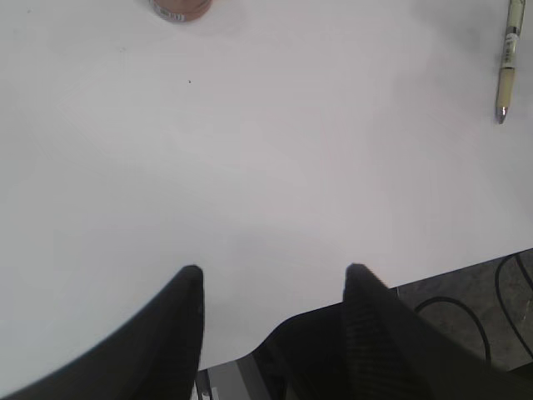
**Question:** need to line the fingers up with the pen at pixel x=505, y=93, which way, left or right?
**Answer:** right

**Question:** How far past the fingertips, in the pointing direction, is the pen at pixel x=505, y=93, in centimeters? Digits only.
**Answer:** 31.5

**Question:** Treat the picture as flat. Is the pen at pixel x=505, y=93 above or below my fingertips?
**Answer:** above

